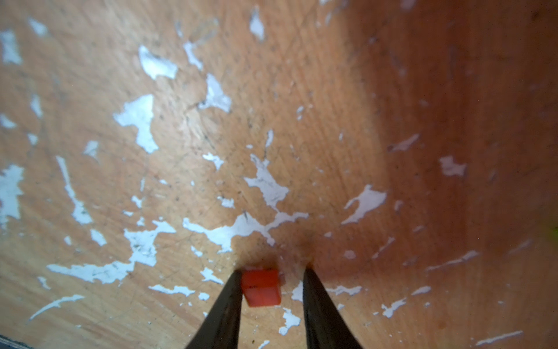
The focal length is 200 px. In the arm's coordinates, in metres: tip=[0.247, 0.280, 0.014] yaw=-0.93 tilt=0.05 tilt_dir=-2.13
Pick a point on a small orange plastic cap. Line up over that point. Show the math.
Small orange plastic cap: pixel (261, 287)
Going straight down, the gripper lands at: (274, 281)
Offset right in the picture ≈ -0.006 m
Offset up in the picture ≈ 0.003 m
Picture right, in the arm's axes = (cos(yaw), sin(yaw)) = (cos(-0.93), sin(-0.93)) = (0.598, -0.802)
Picture up, in the arm's axes = (-sin(yaw), cos(yaw)) = (0.802, 0.598)
Move = offset right * picture right + offset up * picture up = -0.006 * (0.598, -0.802) + 0.003 * (0.802, 0.598) = (-0.001, 0.007) m
Target = tip + move = (0.247, 0.280) + (-0.001, 0.007) = (0.246, 0.287) m
Distance to move = sqrt((-0.001)^2 + 0.007^2) = 0.007 m
Lined up to begin with (within 0.02 m)? 0.007 < 0.02, so yes
